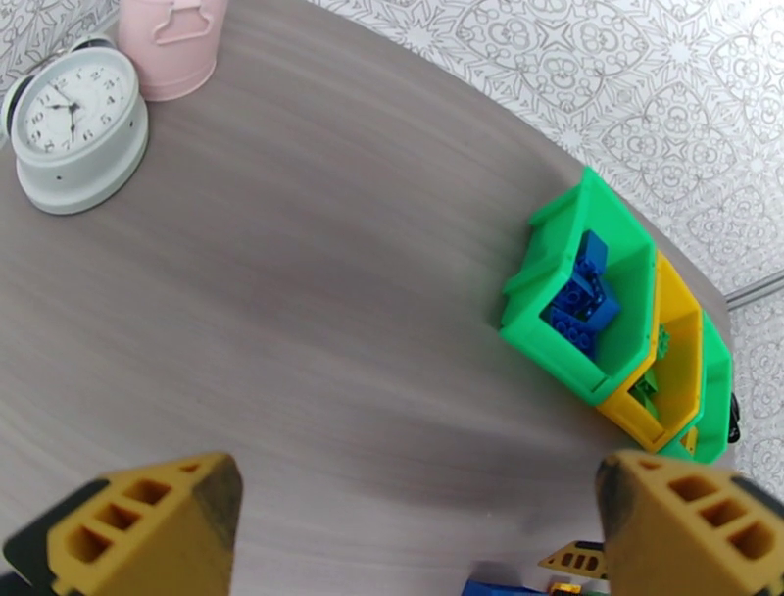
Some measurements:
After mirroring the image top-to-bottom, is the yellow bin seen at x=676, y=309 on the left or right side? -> Right
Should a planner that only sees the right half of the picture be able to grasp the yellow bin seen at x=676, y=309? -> Yes
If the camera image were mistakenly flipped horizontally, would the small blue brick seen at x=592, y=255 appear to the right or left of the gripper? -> Left
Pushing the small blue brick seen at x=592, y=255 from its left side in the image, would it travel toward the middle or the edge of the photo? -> The edge
